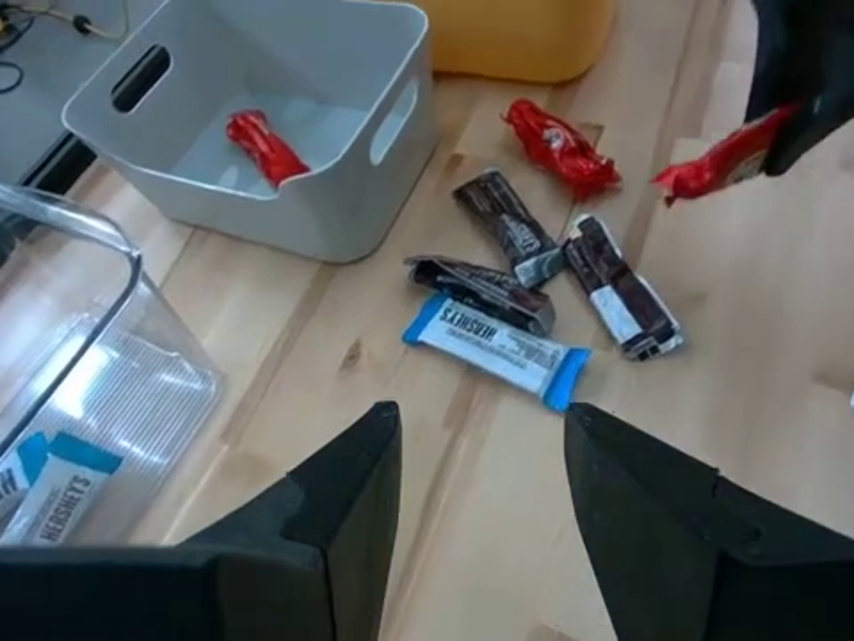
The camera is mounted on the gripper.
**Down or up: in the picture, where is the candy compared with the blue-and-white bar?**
Up.

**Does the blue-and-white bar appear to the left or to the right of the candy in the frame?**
Left.

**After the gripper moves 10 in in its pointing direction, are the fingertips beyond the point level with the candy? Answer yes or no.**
Yes.

